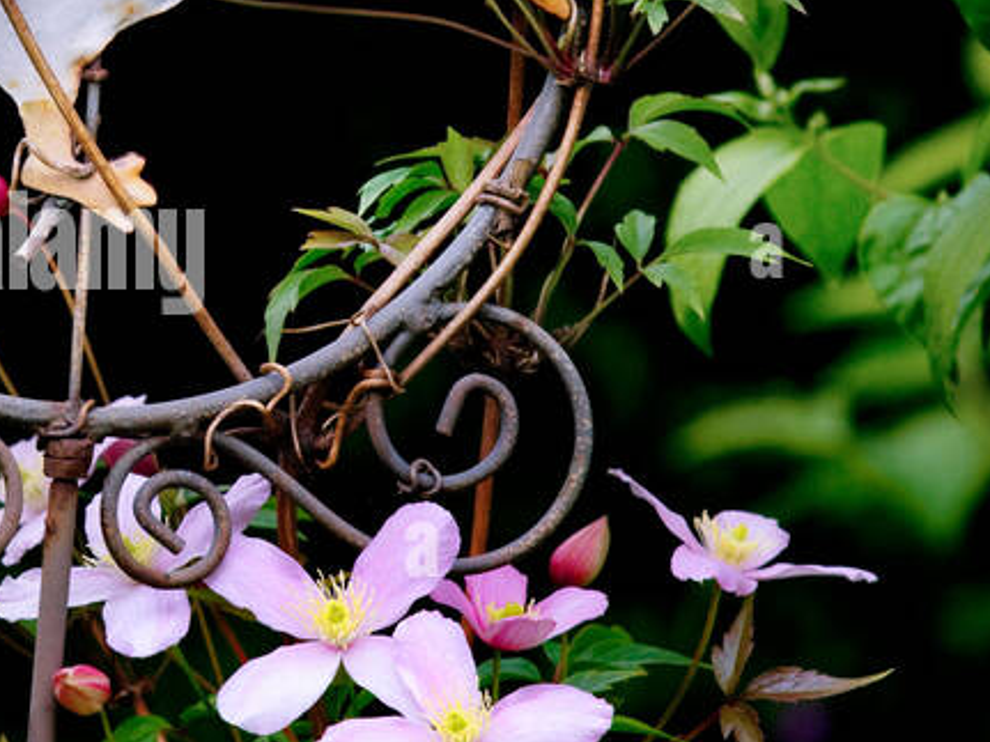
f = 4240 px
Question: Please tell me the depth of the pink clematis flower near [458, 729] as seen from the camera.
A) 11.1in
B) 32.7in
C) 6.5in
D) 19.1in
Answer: B)

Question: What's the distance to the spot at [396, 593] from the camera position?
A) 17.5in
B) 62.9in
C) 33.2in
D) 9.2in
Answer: C)

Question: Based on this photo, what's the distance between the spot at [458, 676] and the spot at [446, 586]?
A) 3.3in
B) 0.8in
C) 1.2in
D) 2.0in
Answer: C)

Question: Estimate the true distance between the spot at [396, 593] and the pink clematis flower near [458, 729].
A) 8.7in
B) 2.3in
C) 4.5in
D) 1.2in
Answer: D)

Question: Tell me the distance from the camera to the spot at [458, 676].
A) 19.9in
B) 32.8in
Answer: B)

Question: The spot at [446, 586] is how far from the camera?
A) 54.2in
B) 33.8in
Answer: B)

